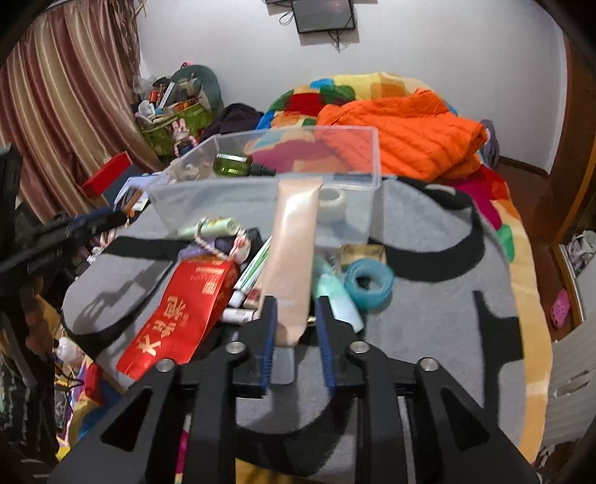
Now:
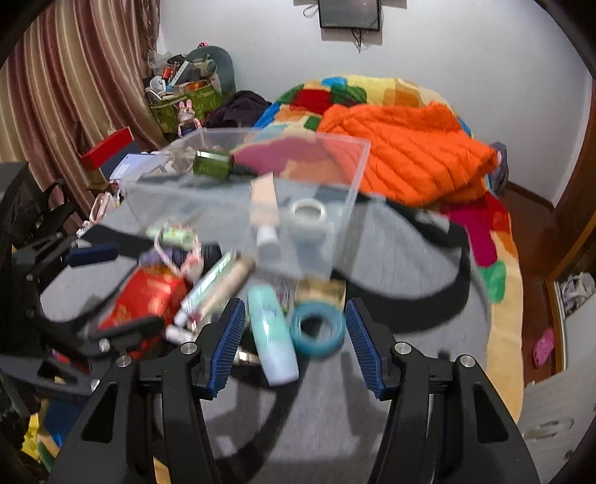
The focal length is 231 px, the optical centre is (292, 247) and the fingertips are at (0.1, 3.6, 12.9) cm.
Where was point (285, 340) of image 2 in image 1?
[343, 295]
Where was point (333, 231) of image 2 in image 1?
[360, 206]
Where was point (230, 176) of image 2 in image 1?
[249, 175]
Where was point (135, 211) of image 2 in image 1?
[162, 216]
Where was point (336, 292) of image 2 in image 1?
[376, 252]
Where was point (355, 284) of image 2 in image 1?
[387, 245]
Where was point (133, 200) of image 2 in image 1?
[159, 205]
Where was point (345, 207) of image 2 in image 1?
[372, 182]
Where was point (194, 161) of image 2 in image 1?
[213, 163]
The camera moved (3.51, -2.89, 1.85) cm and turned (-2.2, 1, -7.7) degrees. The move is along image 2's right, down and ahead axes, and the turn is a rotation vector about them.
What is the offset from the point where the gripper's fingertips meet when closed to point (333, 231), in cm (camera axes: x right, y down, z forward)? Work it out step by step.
Match in image 1: (360, 206)
Lens distortion: too large to triangulate
Depth ≈ 14.5 cm
Right of the camera = (x − centre x) × depth / focal length = (333 − 292) × 14.5 / 231 = 2.6 cm
Down from the camera = (y − centre y) × depth / focal length = (231 − 247) × 14.5 / 231 = -1.0 cm
Offset = (right, down, depth) − fingertips = (2.6, -1.0, 14.5) − (0.1, 3.6, 12.9) = (2.5, -4.6, 1.6) cm
Between the fingers? no
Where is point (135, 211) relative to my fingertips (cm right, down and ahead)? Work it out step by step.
Match in image 1: (162, 216)
Lens distortion: too large to triangulate
Depth ≈ 23.4 cm
Right of the camera ≈ -19.4 cm
Down from the camera ≈ -4.4 cm
Offset = (right, down, depth) − fingertips = (-19.4, -4.4, 23.4) − (0.1, 3.6, 12.9) = (-19.5, -8.0, 10.5) cm
Between the fingers? no
